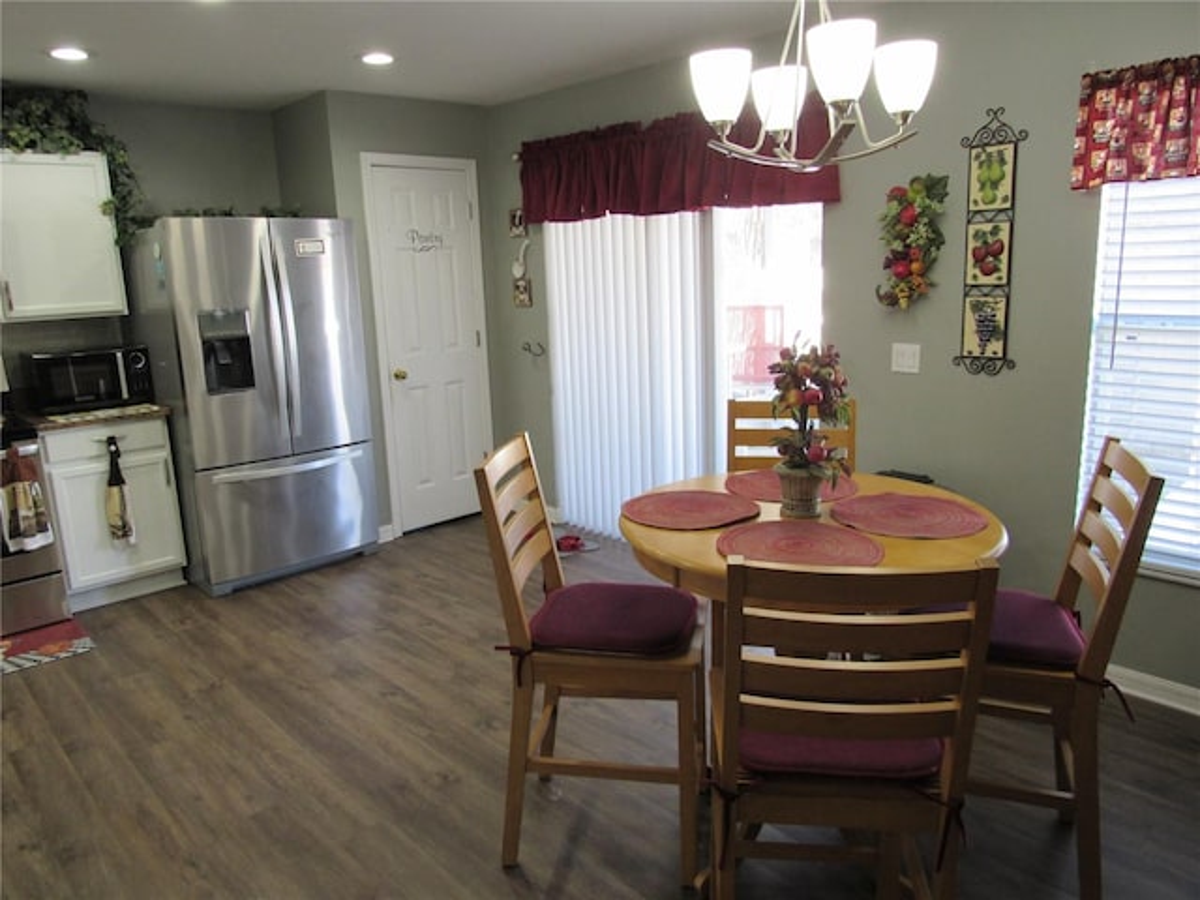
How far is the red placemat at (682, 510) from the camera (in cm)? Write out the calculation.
Endpoints: (621, 510), (760, 510)
Actual size ≈ 38.7 cm
Size in pixels = 760 - 621 = 139 px
Focal length ≈ 840 px
Depth = focal length * actual size / size in pixels = 840 * 38.7 / 139 = 233.9 cm
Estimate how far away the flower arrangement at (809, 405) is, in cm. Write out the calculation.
Endpoints: (824, 345), (832, 483)
Actual size ≈ 35.9 cm
Size in pixels = sqrt((832 - 824)^2 + (483 - 345)^2) = 138 px
Depth = focal length * actual size / size in pixels = 840 * 35.9 / 138 = 218.5 cm
